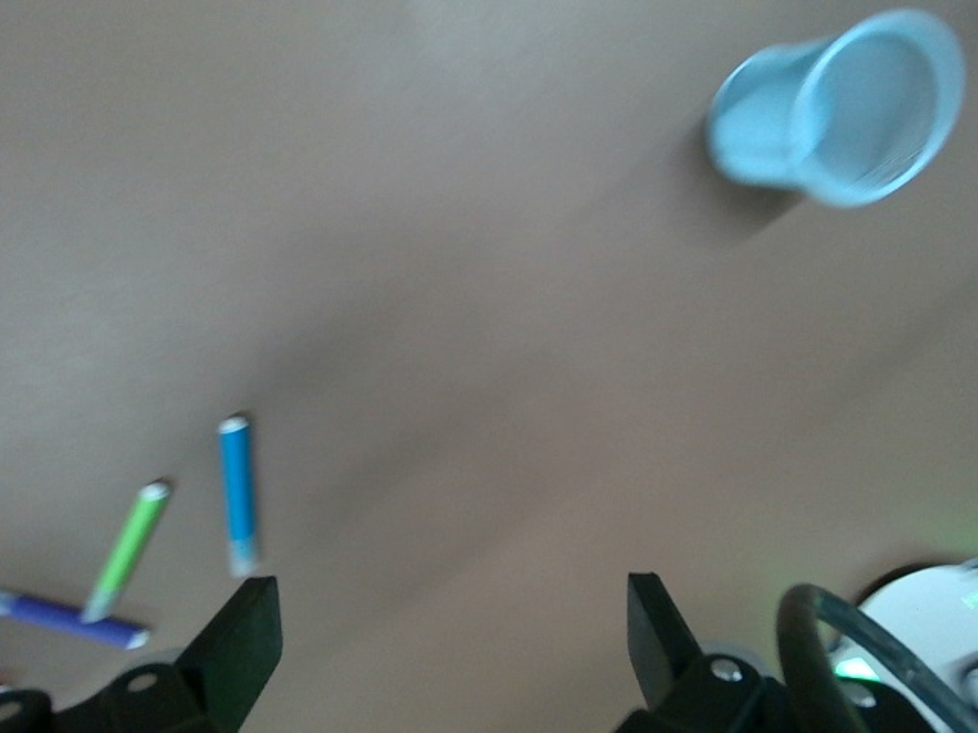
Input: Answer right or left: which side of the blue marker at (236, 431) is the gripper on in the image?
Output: right
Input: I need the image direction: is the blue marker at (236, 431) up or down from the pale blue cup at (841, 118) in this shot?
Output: down
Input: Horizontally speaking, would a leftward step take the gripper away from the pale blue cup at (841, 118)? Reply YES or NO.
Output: YES
